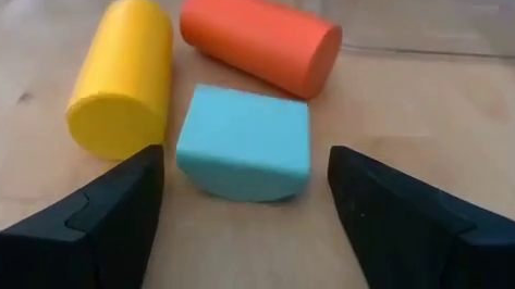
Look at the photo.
Operator: If a tool sweeps the yellow cylinder at (122, 75) rightward in the camera image, does the yellow cylinder at (122, 75) get closer to the orange cylinder at (260, 36)?
Robot: yes
Operator: If a text caption were centered exactly between the yellow cylinder at (122, 75) and the orange cylinder at (260, 36), on which side of the caption would the yellow cylinder at (122, 75) be: left or right?
Robot: left
